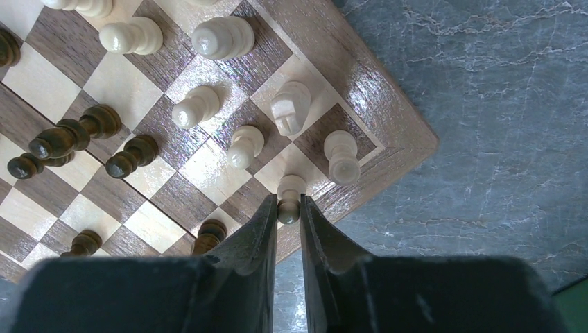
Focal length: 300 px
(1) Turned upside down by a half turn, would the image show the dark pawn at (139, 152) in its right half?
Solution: Yes.
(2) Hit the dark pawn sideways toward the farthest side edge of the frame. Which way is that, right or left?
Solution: Right.
